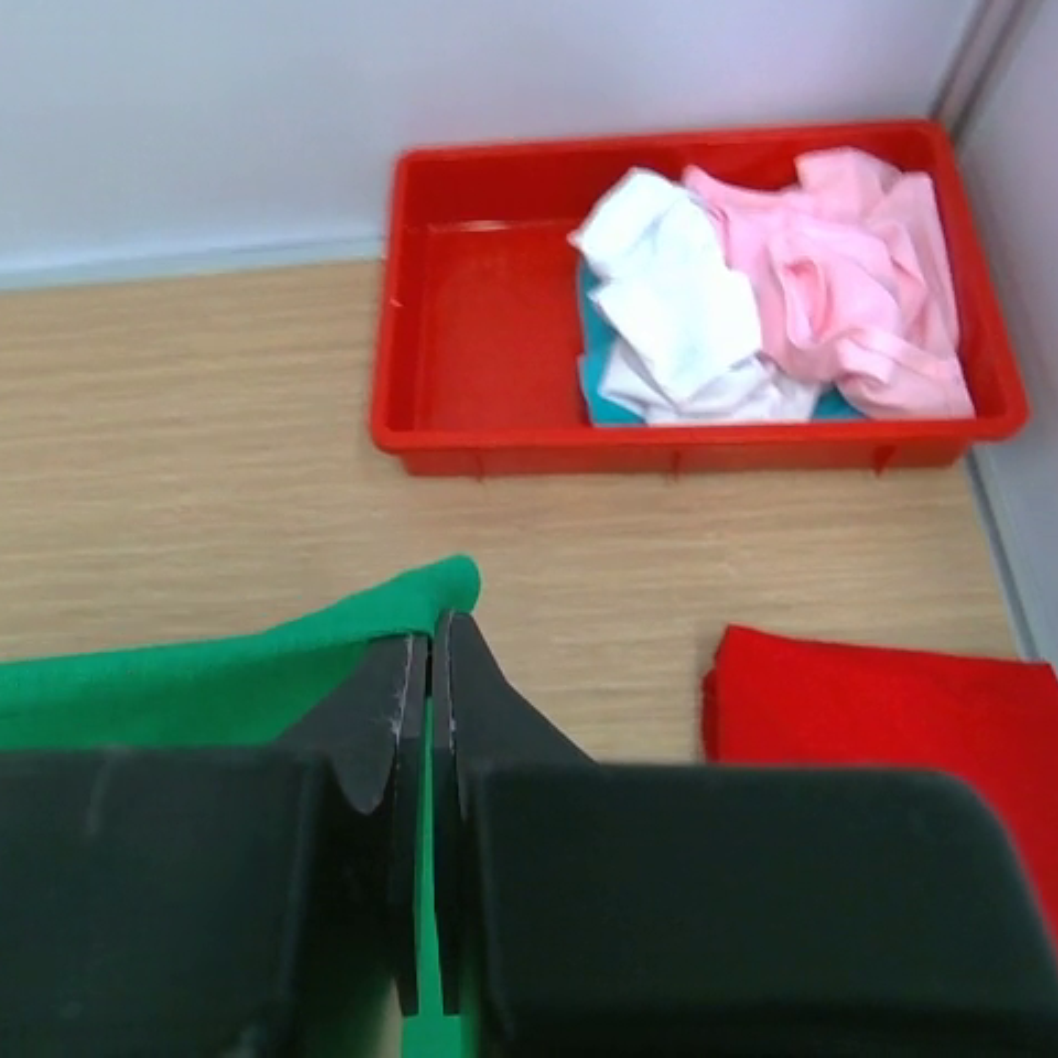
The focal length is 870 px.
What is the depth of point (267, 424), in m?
0.705
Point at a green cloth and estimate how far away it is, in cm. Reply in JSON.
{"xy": [214, 693], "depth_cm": 13.7}
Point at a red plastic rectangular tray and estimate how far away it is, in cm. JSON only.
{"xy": [479, 397], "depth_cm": 69.2}
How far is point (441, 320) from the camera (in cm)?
72.9
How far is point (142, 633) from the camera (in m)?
0.636
